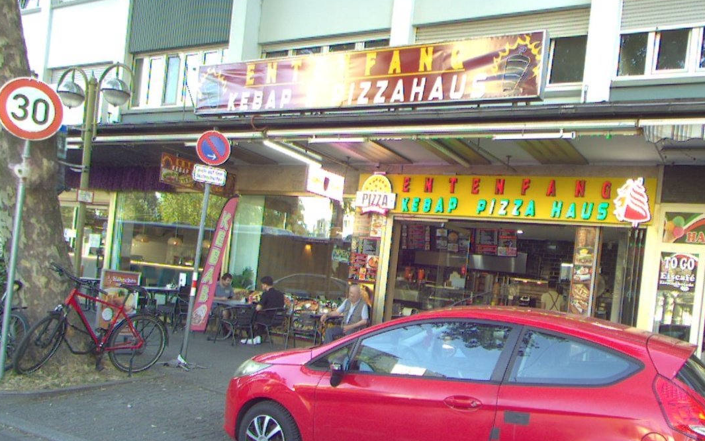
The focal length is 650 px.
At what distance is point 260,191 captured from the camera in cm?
1314

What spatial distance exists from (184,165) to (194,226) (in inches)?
418

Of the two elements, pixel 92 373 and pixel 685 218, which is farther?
pixel 685 218

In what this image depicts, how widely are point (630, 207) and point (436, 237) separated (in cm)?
585

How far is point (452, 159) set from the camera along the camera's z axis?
1066 centimetres

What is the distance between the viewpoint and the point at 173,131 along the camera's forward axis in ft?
38.7

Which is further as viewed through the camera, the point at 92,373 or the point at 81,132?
the point at 81,132

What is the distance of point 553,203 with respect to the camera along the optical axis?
382 inches

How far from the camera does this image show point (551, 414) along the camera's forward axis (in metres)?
3.72

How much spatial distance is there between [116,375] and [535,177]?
6.49m

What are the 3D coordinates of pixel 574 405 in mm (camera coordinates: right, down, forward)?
(1313, 1048, 3687)

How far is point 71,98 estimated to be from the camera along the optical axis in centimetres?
1128

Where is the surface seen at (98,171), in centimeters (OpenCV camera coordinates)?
(-577, -104, 1572)

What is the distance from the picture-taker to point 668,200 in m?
8.83

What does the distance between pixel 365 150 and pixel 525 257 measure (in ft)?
19.3

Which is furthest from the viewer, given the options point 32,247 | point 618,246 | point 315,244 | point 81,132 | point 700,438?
point 618,246

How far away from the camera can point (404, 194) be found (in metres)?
11.2

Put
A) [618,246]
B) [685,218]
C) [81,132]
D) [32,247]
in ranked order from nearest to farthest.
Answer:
[32,247] < [685,218] < [81,132] < [618,246]

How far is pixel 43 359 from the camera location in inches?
280

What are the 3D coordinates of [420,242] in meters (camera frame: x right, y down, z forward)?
(1.54, 0.47, 14.71)

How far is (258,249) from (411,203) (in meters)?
3.84

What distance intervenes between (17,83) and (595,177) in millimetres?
7311
